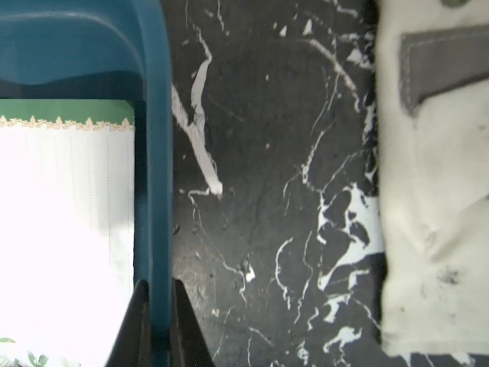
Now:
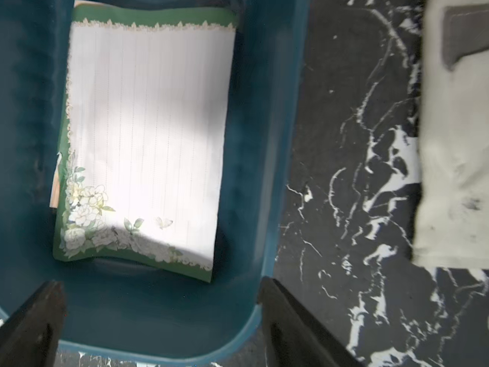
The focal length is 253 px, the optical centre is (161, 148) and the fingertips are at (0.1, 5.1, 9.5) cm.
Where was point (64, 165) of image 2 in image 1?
out of view
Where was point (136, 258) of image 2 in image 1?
out of view
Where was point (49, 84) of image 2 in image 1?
out of view
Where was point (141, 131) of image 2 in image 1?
[27, 250]
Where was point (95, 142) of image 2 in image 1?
out of view
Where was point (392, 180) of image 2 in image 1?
[351, 250]
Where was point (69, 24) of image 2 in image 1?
out of view
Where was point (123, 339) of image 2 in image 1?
out of view
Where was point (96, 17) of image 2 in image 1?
out of view
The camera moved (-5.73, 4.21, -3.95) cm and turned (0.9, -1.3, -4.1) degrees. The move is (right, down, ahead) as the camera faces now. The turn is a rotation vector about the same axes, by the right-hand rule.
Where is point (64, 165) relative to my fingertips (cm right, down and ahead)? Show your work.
In image 1: out of view, so can't triangulate
Depth ≈ 18.4 cm
Right of the camera = (x − centre x) × depth ÷ focal length = (64 − 161) × 18.4 ÷ 253 = -7.1 cm
Down from the camera = (y − centre y) × depth ÷ focal length = (165 − 148) × 18.4 ÷ 253 = 1.2 cm
From the fingertips = (right, down, depth) − fingertips = (-7.1, 1.2, 18.4) − (0.1, 5.1, 9.5) = (-7.2, -3.9, 8.9) cm
Would closing now pinch that exact spot? no
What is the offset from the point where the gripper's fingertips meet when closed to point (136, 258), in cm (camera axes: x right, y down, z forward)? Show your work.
In image 1: out of view, so can't triangulate
Depth ≈ 19.1 cm
Right of the camera ≈ -1.9 cm
Down from the camera ≈ 7.7 cm
From the fingertips = (right, down, depth) − fingertips = (-1.9, 7.7, 19.1) − (0.1, 5.1, 9.5) = (-2.0, 2.6, 9.6) cm
Would closing now pinch that exact spot? no
